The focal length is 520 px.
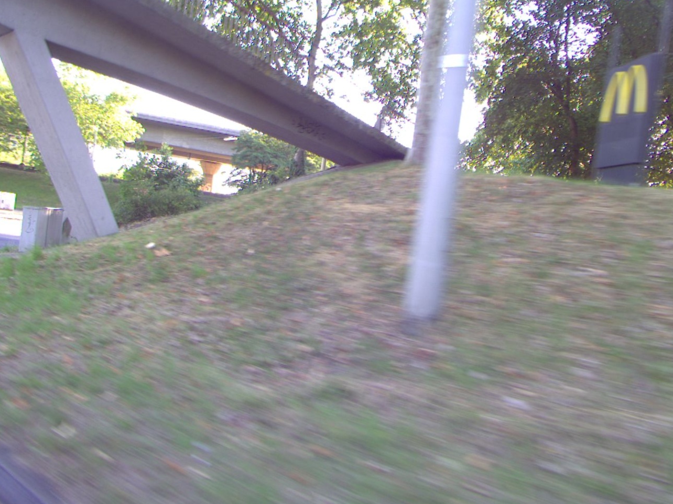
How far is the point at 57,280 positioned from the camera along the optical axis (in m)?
7.89

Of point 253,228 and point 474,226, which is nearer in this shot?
point 474,226

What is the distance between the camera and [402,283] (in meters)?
6.16

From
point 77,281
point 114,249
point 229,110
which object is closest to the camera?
point 77,281

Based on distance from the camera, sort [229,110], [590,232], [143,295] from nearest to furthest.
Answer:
[590,232] < [143,295] < [229,110]

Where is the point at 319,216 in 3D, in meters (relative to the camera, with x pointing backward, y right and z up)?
(-9.27, -0.31, 0.61)

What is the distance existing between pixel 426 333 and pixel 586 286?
6.38ft

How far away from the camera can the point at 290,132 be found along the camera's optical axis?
1536 cm

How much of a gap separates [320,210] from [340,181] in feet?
6.98

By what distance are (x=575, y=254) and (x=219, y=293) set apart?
179 inches

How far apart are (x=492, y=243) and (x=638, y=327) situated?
2.24m

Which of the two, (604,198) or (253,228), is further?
(253,228)

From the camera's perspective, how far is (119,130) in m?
62.5

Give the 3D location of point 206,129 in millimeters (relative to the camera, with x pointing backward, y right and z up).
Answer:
(-76066, -19220, 17509)

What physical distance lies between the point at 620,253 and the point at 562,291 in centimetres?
115

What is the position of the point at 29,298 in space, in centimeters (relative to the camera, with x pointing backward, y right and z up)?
(-695, -412, -59)

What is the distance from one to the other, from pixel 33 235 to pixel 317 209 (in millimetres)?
8074

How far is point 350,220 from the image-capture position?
8727mm

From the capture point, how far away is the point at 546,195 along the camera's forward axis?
8.01 meters

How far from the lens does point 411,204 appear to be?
29.1 feet

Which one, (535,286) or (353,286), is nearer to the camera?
(535,286)

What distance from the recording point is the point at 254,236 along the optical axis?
9.14 m

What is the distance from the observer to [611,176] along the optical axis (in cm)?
861
